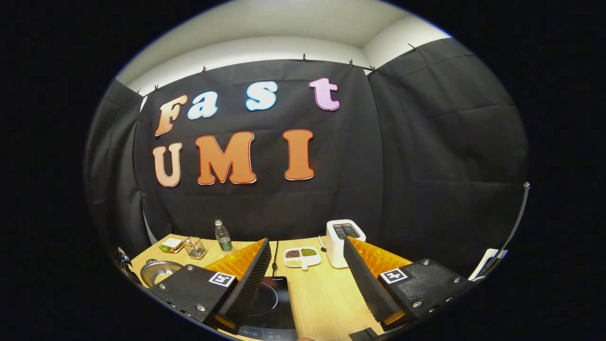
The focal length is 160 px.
Input: Length of the straight line joining point (258,179) and point (354,163)?
A. 20.8 inches
B. 13.6 inches
Output: A
Input: Tell me the distance from the camera to point (258,179).
A. 29.2 inches
B. 54.5 inches
Output: A
Input: How far away does point (209,200) sit from the point where this was shot?
A. 27.6 inches
B. 44.6 inches
Output: A
Input: please estimate depth for point (261,161)
A. 29.2 inches
B. 17.7 inches
C. 48.2 inches
D. 79.6 inches
Output: A
Input: How far off is point (354,163) from whoever took this picture?
A. 17.5 inches
B. 32.0 inches
C. 9.6 inches
Output: B
